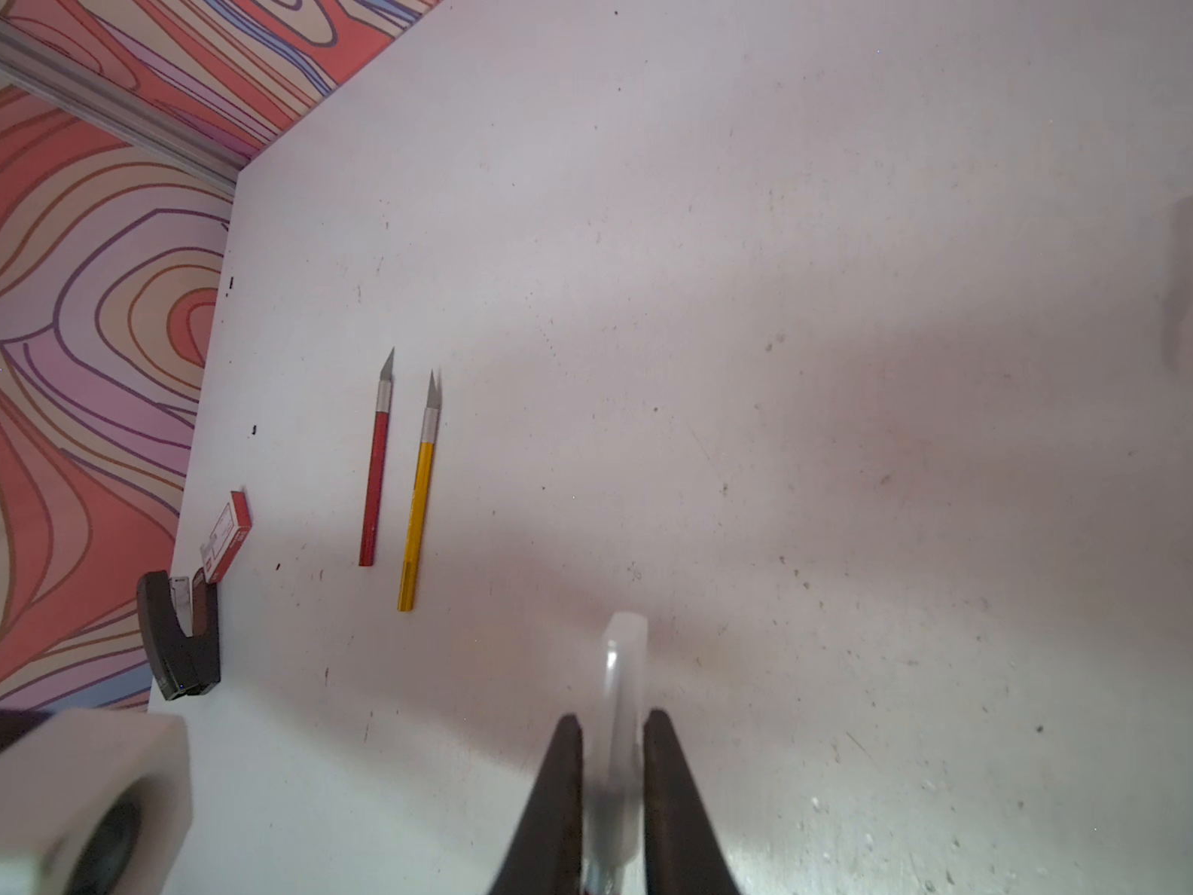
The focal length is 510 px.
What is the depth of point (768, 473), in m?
0.195
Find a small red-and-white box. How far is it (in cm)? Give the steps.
Pixel: (219, 551)
Opposite edges: (205, 577), (246, 500)
Span in the image = sqrt((246 - 205)^2 + (577 - 500)^2) = 87 px
Actual span: about 7.3 cm
Depth = focal length * actual span / span in the image = 510 * 7.3 / 87 = 42.8 cm
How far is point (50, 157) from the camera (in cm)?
49.7
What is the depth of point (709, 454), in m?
0.209
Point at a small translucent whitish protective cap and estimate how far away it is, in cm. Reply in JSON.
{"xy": [611, 817], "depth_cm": 6.8}
